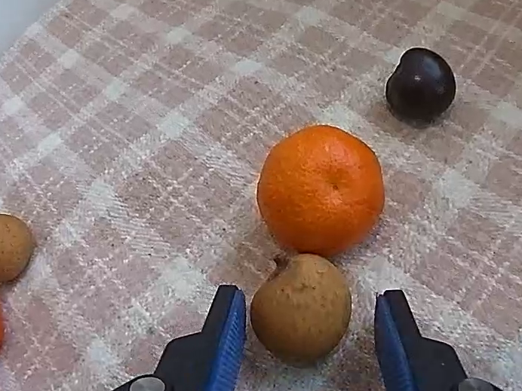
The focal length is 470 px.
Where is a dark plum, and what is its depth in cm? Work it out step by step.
Location: (421, 83)
Opposite edges: (393, 71), (450, 105)
Apparent span = √((450 − 393)² + (105 − 71)²) = 66 px
Real span ≈ 2.3 cm
Distance from the camera = focal length × real span / apparent span = 470 × 2.3 / 66 = 16.4 cm
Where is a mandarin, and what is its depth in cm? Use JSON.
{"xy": [320, 190], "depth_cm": 12.3}
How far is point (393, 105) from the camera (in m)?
0.162
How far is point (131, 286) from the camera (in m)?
0.144
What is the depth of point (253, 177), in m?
0.160
